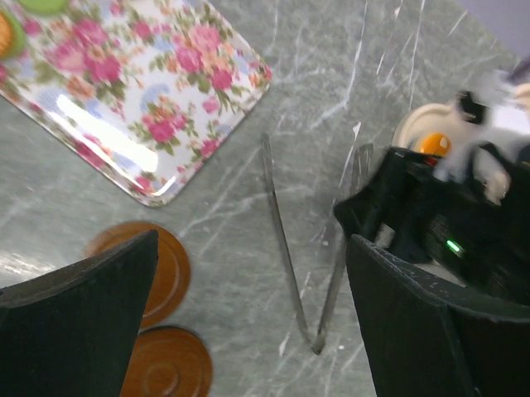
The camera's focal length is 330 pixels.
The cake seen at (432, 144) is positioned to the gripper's right.
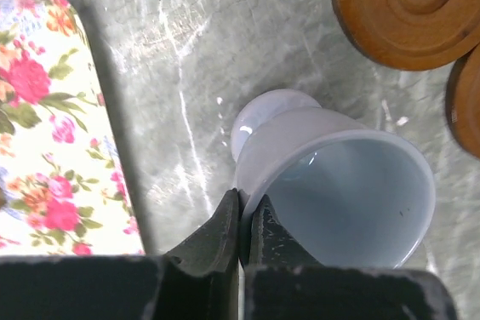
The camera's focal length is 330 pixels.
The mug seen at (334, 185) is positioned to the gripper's right.
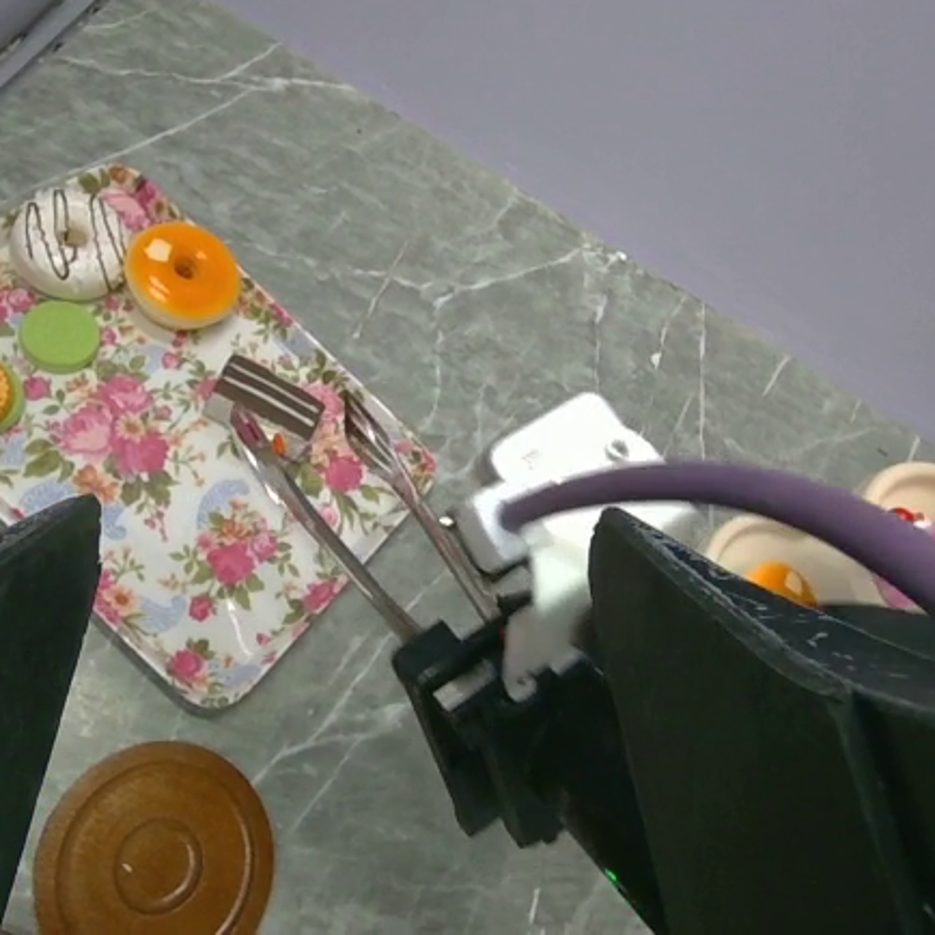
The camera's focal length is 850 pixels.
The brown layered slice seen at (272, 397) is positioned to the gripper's left.
